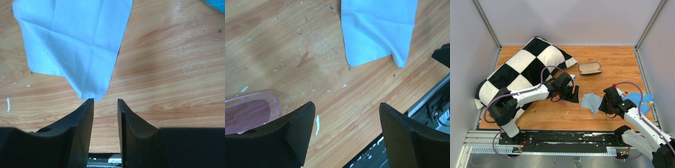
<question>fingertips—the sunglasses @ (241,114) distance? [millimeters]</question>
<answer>113 mm</answer>
